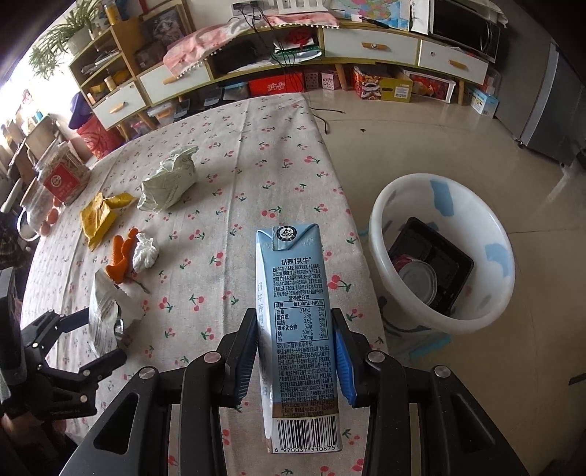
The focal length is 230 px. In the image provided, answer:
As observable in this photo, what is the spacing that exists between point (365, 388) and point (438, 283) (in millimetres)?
272

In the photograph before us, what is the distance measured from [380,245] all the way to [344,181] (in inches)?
19.68

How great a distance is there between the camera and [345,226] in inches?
7.89

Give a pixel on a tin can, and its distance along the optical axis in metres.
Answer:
(418, 282), 0.204 metres

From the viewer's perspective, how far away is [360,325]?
0.527ft

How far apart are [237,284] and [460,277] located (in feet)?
0.918

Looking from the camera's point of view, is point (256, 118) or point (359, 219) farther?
point (359, 219)

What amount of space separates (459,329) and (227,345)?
0.184 metres

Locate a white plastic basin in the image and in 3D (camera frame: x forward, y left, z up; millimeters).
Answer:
(440, 253), at (269, -203, 7)

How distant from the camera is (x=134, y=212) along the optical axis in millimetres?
250

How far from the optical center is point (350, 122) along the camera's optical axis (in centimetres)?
77.9

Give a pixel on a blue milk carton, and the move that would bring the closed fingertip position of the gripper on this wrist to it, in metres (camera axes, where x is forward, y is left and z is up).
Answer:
[299,330], offset (-0.038, -0.001, 0.006)

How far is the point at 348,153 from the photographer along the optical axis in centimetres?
68.9

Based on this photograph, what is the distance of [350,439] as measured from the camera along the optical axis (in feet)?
0.397

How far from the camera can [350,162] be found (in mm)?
669

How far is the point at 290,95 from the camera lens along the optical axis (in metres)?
0.334

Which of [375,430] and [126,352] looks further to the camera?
[126,352]

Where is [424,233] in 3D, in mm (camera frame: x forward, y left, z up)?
(264, -172, 33)

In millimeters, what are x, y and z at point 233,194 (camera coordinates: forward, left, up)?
(228, 65, 67)

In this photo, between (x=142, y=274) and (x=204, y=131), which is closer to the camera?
(x=142, y=274)

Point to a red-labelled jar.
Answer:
(62, 176)
